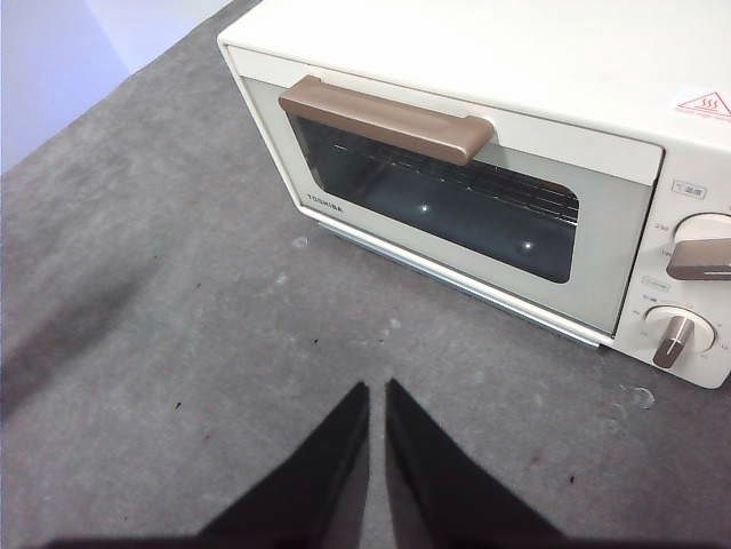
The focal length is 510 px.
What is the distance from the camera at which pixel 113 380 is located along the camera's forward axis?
449mm

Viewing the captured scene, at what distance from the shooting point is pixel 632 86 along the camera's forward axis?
0.239 m

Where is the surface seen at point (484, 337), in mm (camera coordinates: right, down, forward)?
(86, 51, 402)

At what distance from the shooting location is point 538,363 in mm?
380

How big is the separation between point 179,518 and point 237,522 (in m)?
0.349

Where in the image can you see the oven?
[480,70]

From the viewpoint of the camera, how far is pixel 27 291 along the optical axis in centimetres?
54.2

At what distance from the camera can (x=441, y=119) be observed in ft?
0.904

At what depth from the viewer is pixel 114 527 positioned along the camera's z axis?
14.61 inches

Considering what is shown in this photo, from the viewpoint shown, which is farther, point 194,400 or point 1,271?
point 1,271

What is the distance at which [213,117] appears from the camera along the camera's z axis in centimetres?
67.3

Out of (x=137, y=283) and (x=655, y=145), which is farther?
(x=137, y=283)

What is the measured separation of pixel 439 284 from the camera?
17.37 inches

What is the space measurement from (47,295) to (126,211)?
123mm

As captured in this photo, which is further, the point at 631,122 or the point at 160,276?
the point at 160,276

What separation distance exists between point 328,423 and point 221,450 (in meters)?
0.328

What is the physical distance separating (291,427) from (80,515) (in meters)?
0.167

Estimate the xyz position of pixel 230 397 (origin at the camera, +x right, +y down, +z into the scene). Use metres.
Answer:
(-0.116, 0.100, 0.416)
